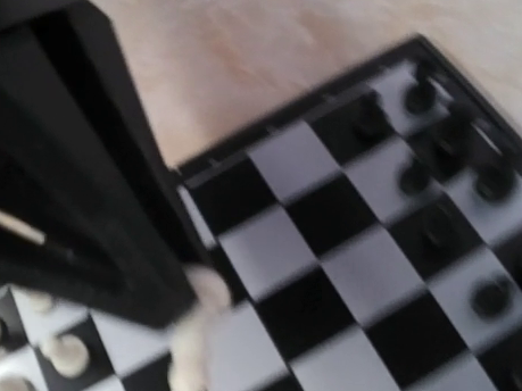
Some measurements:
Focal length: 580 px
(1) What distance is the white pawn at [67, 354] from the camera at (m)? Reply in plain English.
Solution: The depth of the white pawn at [67, 354] is 0.232 m.
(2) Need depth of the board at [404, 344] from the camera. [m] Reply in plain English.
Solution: Measured from the camera, the board at [404, 344] is 0.217 m away.
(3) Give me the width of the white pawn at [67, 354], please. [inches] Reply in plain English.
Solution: The width of the white pawn at [67, 354] is 0.6 in.
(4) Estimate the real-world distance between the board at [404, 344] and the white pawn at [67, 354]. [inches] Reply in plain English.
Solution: The board at [404, 344] and the white pawn at [67, 354] sit about 5.3 in from each other.
